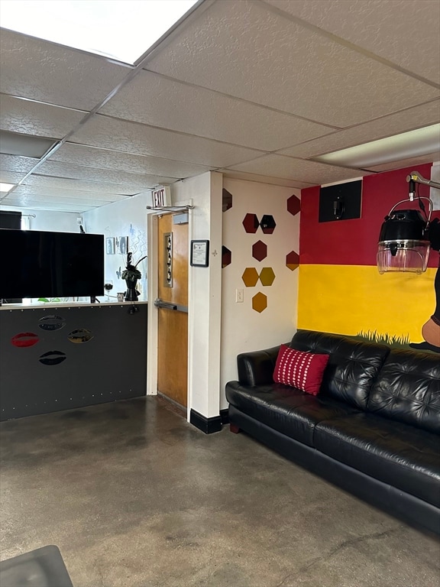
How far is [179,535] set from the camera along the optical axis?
7.38 ft

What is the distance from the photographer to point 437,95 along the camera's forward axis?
6.02 ft

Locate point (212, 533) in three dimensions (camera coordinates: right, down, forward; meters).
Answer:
(-0.04, 1.35, 2.27)

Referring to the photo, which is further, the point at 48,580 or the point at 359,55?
the point at 359,55

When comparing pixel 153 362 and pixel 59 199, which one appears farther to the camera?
pixel 59 199

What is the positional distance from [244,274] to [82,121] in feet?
6.59

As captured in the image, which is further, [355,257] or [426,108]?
[355,257]

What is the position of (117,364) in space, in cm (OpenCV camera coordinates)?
(-112, 77, 438)

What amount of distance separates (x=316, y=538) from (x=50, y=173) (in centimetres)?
360

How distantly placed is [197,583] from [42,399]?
2.65 meters

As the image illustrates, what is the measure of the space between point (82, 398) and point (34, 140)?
8.47 feet

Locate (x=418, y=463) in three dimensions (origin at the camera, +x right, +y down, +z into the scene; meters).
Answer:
(1.06, 0.91, 2.15)

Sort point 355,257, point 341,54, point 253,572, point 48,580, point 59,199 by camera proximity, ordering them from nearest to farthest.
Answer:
point 48,580
point 341,54
point 253,572
point 355,257
point 59,199

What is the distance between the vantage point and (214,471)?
9.70ft

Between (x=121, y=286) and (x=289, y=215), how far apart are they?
2.69 metres

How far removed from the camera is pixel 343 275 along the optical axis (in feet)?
12.2

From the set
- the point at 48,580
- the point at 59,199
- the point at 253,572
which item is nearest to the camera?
the point at 48,580

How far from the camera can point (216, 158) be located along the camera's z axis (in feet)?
9.82

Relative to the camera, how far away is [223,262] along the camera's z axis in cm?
367

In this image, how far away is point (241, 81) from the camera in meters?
1.70

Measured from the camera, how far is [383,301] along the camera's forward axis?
340 centimetres

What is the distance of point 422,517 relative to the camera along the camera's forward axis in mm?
2121

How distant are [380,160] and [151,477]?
2.90m
